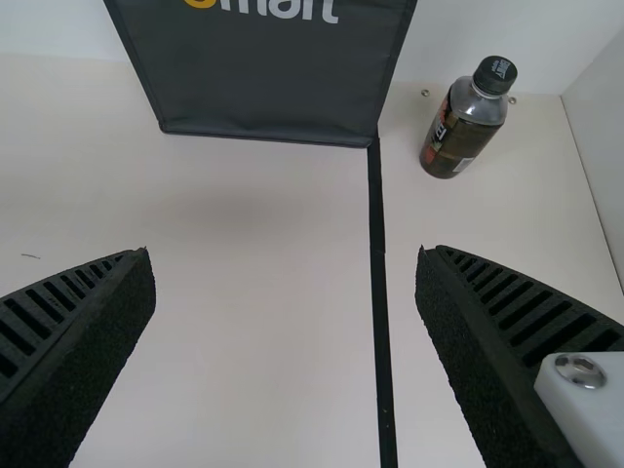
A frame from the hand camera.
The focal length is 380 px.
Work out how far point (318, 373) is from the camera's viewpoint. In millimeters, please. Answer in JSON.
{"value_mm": 408}
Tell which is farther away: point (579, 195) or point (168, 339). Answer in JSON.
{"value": "point (579, 195)"}
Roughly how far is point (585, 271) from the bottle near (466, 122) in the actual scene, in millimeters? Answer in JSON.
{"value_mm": 250}
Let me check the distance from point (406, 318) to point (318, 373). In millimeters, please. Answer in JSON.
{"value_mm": 118}
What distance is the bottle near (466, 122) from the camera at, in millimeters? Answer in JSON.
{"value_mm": 431}
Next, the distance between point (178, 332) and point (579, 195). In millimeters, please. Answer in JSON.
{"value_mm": 557}
